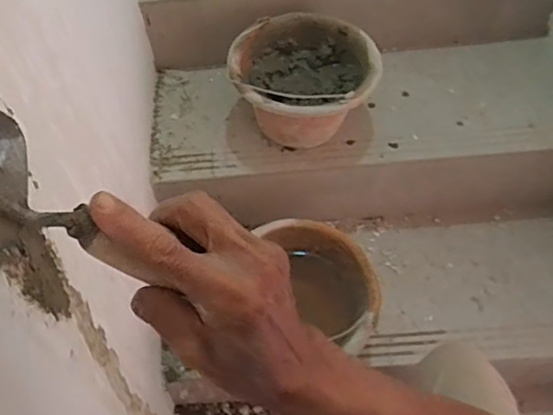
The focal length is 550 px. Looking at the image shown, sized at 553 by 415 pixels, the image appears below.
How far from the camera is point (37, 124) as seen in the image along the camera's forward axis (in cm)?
43.8

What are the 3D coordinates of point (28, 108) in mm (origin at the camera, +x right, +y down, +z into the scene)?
(-204, -81, 419)

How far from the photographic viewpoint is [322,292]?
995 mm

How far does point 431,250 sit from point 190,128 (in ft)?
1.707

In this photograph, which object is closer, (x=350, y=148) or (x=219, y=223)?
(x=219, y=223)

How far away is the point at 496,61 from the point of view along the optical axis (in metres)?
1.100

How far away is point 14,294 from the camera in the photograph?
1.265 ft

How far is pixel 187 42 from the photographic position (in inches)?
42.00

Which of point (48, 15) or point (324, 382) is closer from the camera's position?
point (324, 382)

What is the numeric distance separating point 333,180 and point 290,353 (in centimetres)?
70.2

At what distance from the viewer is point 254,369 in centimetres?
32.4

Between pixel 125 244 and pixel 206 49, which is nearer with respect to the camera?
pixel 125 244

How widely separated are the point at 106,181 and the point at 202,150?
0.380m

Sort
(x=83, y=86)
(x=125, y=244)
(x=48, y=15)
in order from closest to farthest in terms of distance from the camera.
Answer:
(x=125, y=244) → (x=48, y=15) → (x=83, y=86)

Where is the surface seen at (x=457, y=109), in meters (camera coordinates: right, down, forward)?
(0.327, -0.187, 1.049)

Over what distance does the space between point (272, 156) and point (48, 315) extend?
1.981 feet

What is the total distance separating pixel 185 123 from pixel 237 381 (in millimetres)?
782

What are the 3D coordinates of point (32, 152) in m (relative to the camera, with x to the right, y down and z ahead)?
(-0.203, -0.045, 0.427)

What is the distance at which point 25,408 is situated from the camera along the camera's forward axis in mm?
400

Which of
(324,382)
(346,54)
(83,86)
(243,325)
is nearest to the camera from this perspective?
(243,325)

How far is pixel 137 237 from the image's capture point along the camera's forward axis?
0.278m

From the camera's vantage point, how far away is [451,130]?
3.429 ft

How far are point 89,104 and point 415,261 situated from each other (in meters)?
0.722
